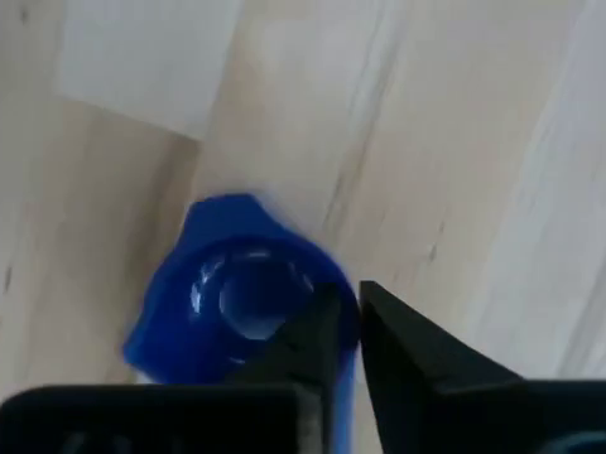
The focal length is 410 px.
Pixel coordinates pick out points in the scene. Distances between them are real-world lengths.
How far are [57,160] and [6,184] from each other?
0.016m

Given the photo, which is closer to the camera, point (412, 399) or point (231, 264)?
point (412, 399)

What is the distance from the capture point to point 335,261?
0.118 meters

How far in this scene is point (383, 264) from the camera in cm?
11.9

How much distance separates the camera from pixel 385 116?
113 mm

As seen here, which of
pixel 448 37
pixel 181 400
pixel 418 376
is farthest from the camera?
pixel 448 37

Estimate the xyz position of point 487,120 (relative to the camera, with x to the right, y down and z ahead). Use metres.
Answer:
(0.052, -0.030, 0.113)

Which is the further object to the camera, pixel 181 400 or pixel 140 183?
pixel 140 183

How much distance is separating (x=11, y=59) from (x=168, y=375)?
0.094 metres

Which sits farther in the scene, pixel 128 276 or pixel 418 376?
pixel 128 276

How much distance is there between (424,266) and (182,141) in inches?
3.06

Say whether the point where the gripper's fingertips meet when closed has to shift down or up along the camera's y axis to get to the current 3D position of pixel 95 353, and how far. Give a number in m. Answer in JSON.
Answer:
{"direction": "down", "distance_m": 0.019}

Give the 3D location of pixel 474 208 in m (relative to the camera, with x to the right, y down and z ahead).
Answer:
(0.049, -0.005, 0.117)

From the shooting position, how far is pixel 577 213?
117 millimetres

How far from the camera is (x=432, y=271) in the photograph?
11.9 cm

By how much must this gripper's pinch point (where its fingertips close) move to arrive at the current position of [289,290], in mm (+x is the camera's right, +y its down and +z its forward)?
(-17, -1, 5)

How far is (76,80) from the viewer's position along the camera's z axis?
112 mm

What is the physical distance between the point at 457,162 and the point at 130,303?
103mm

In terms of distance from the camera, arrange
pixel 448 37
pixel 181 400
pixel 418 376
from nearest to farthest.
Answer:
pixel 181 400, pixel 418 376, pixel 448 37

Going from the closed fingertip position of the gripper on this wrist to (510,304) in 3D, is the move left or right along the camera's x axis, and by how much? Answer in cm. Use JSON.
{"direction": "right", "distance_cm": 4.9}

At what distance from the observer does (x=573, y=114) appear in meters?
0.112

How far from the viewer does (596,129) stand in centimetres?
11.3

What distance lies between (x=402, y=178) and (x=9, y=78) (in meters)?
0.111

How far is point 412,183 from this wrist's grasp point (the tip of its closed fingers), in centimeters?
3.6

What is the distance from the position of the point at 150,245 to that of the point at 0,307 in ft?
0.161

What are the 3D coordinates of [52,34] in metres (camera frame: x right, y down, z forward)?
(-0.067, -0.051, 0.110)

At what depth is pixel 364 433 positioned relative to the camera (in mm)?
128
